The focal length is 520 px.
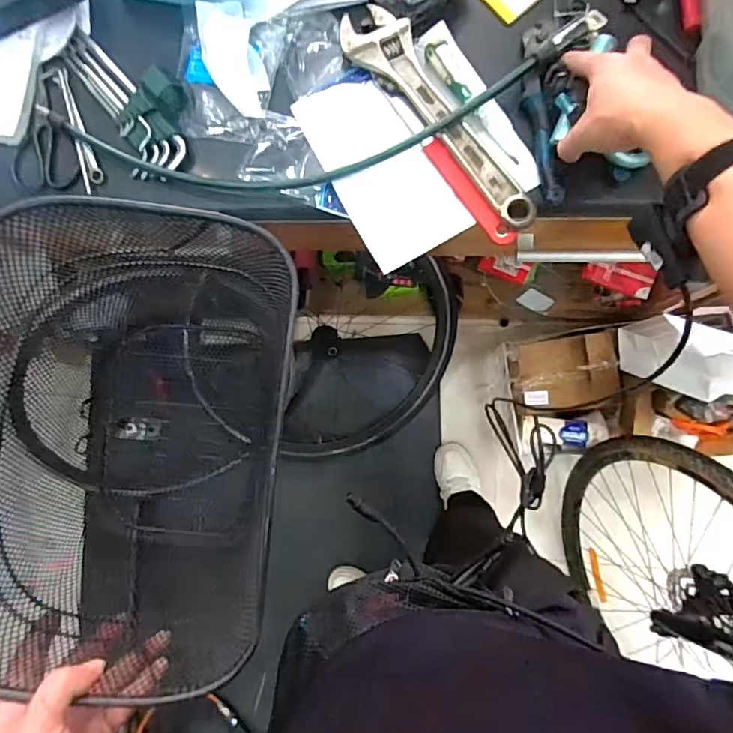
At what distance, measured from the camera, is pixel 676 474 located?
2.998ft

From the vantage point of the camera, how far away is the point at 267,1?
0.586m

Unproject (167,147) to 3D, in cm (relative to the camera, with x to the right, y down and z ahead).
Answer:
(-22.9, -25.2, 59.4)

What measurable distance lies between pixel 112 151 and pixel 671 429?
3.676ft

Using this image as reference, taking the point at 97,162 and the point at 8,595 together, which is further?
the point at 97,162

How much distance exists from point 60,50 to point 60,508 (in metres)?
0.544

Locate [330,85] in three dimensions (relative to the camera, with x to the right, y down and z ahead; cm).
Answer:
(-3.9, -31.1, 57.2)

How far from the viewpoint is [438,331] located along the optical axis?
132.8cm

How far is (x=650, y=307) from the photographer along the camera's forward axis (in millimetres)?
1109

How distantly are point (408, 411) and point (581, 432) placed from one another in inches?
17.59

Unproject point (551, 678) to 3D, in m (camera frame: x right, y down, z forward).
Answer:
(0.095, 0.160, 0.266)

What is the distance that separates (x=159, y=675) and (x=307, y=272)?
938 millimetres

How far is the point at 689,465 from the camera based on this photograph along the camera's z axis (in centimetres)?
86.7

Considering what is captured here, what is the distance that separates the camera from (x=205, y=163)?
1.979 feet

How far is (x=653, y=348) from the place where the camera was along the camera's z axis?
102.2cm

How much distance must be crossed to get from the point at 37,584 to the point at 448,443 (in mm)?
1071

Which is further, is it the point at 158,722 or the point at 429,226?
the point at 158,722

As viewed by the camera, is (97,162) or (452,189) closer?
(452,189)

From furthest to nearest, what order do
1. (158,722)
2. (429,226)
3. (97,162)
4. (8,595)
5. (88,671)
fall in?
1. (158,722)
2. (97,162)
3. (429,226)
4. (8,595)
5. (88,671)

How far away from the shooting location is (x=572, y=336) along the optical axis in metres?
1.110

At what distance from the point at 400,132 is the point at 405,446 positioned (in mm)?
965

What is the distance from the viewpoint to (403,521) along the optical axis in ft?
4.543

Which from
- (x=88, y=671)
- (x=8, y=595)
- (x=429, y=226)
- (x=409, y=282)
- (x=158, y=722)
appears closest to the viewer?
(x=88, y=671)
